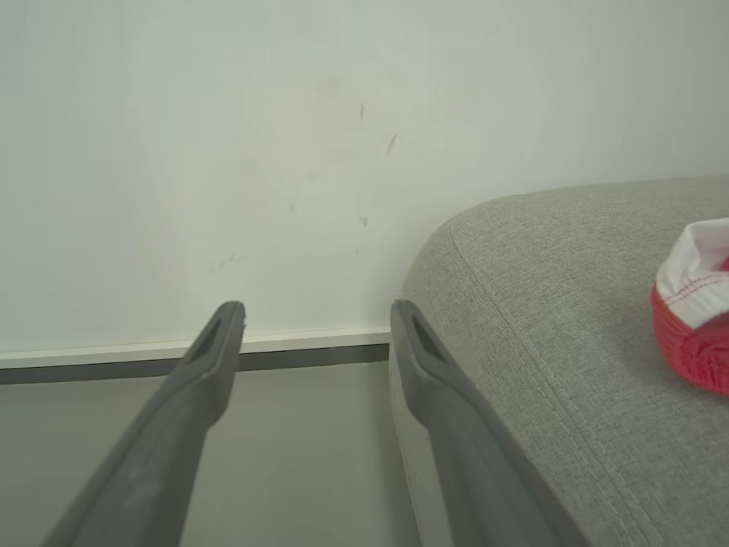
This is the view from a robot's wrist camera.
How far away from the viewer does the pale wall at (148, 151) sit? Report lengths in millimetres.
The pale wall at (148, 151) sits about 400 mm away.
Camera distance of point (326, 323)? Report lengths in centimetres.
Roughly 54.2 cm from the viewpoint.
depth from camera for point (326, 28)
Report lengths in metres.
Roughly 0.363 m.
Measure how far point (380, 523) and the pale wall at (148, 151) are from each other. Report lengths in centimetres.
Somewhere around 49.4 cm.
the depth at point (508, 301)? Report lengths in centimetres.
Maybe 22.3 cm.
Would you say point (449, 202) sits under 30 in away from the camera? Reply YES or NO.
YES
